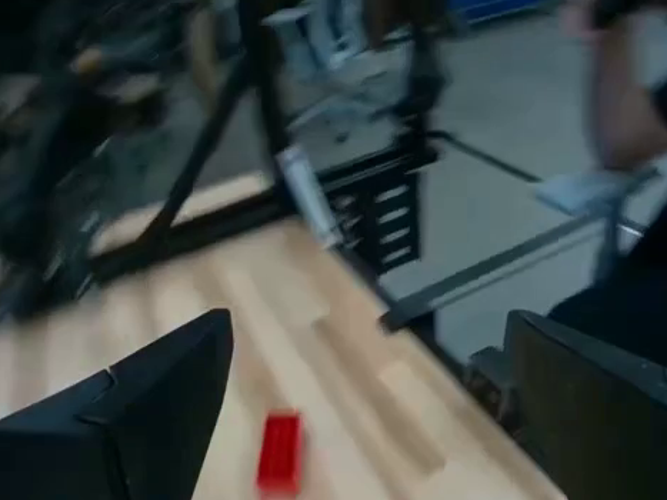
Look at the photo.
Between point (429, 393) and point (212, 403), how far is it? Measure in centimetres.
About 38.6 centimetres.
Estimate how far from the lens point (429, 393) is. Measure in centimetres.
The depth is 44.4 centimetres.
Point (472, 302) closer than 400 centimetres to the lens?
yes
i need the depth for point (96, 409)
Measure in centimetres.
About 6.1 centimetres.
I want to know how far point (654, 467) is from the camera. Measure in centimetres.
6.5 centimetres or so.
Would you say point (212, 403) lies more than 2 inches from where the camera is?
yes
